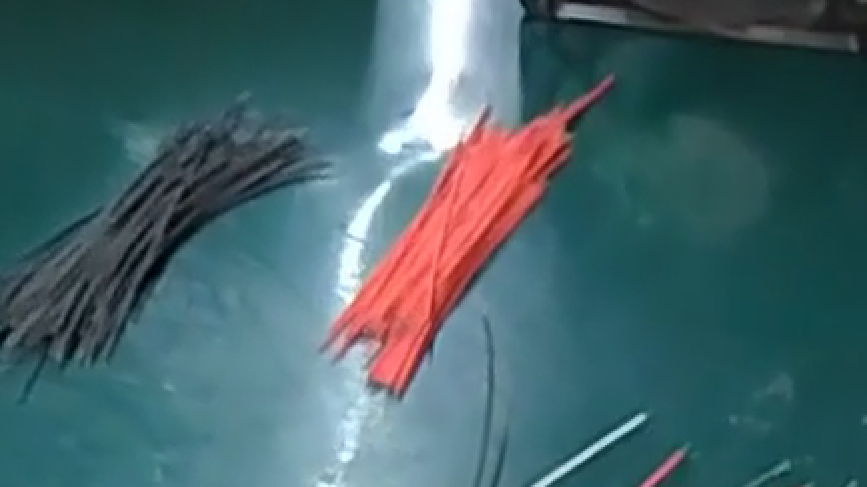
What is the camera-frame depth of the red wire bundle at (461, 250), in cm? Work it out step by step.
Edges: (607, 78), (384, 392)
True size parallel to the image plane ≈ 10.7 cm
Apparent size = √((607 - 384)² + (392 - 78)²) = 385 px
Focal length ≈ 1410 px
Depth = focal length · true size / apparent size = 1410 · 10.7 / 385 = 39.2 cm
